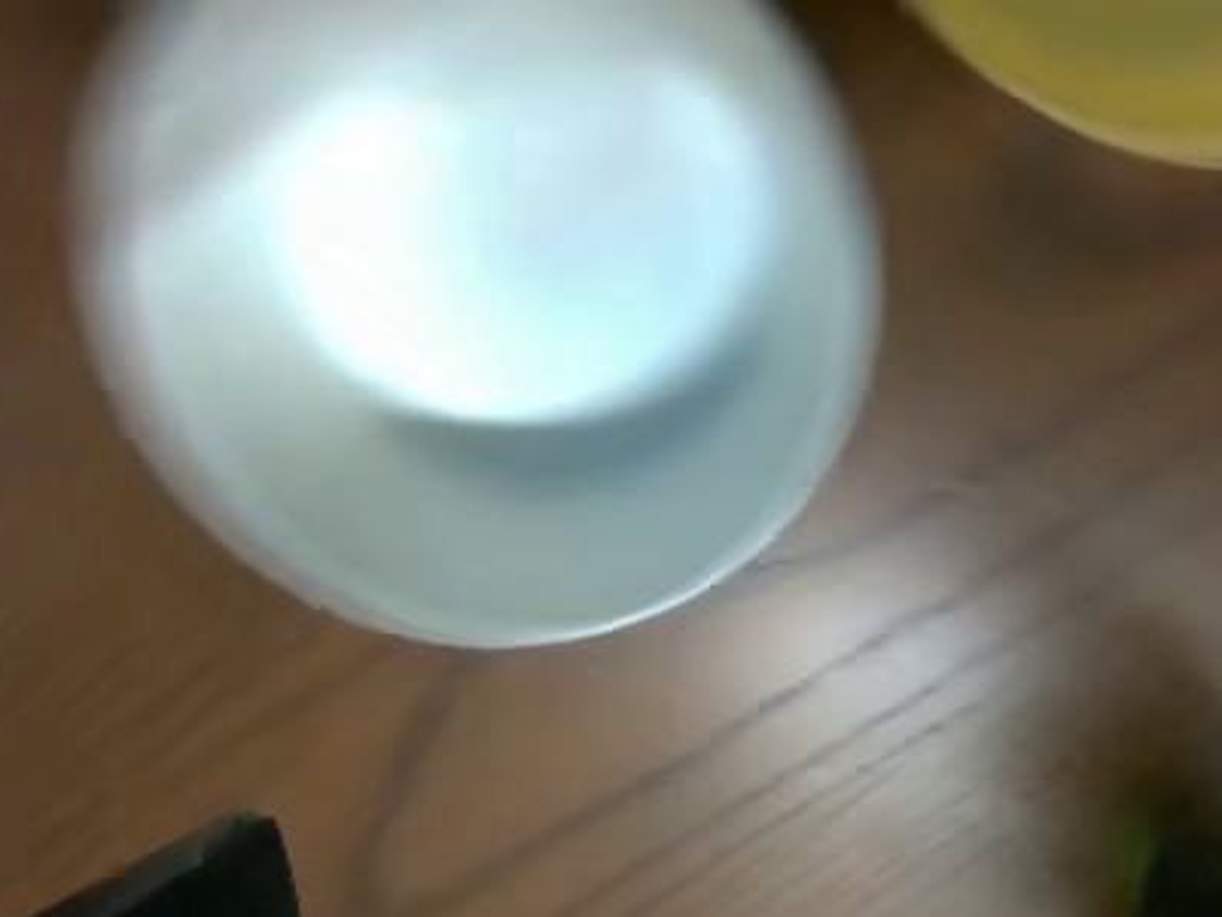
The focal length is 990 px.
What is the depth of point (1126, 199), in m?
0.187
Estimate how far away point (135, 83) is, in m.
0.189
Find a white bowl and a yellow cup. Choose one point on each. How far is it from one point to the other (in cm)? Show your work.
White bowl: pixel (504, 519), depth ~ 21.9 cm
Yellow cup: pixel (1202, 80), depth ~ 17.8 cm
Offset across the image ~ 15.6 cm
Depth offset = 21.9 - 17.8 = 4.1 cm
Straight-line distance = sqrt(offset across the image**2 + depth offset**2) = sqrt(15.6**2 + 4.1**2) = 16.1 cm
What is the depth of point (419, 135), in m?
0.190
